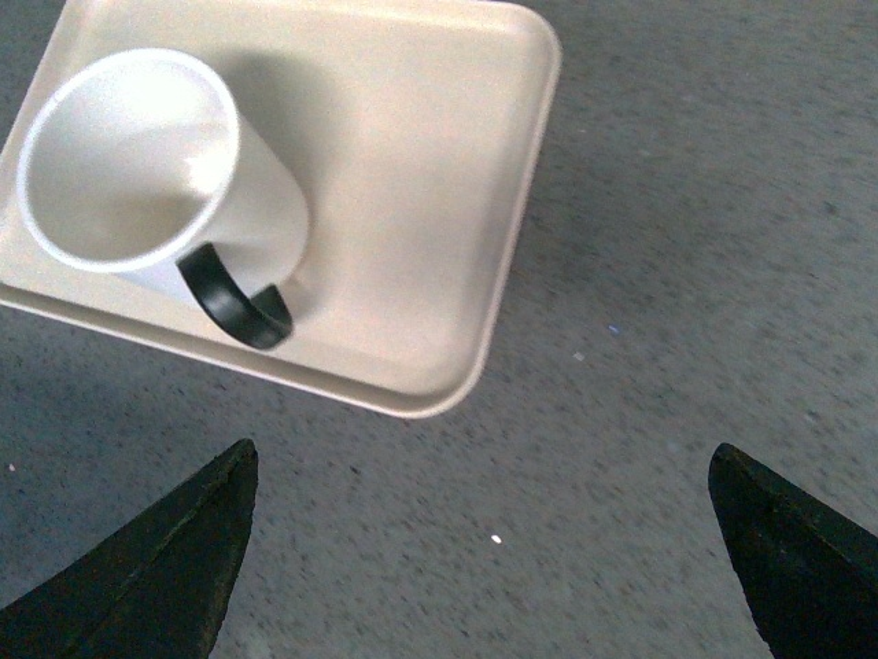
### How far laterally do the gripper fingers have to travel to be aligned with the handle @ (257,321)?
My estimate is 0.071 meters left.

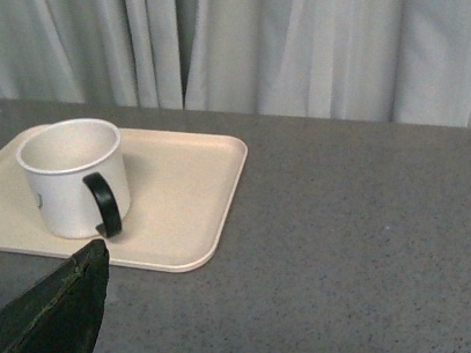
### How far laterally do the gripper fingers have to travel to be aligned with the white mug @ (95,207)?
My estimate is 0.159 meters left.

